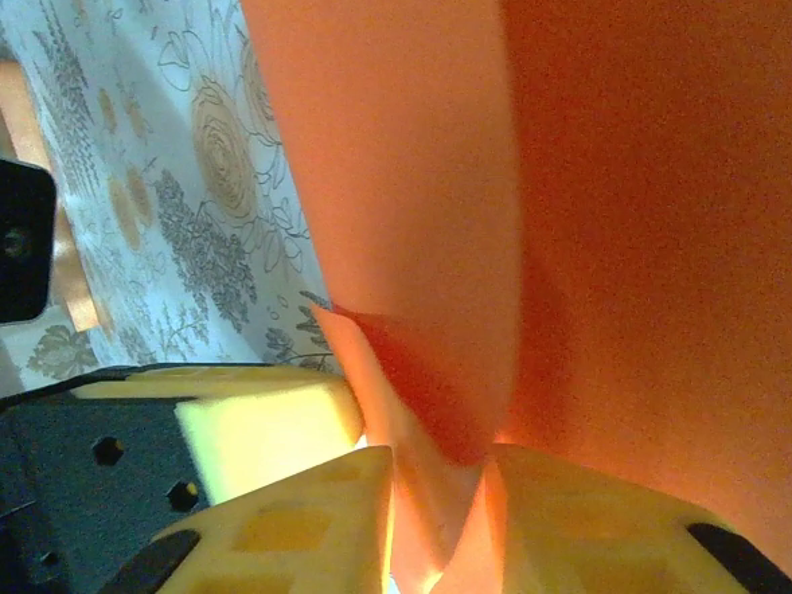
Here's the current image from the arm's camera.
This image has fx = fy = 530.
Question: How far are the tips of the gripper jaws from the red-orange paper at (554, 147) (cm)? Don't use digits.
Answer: Six centimetres

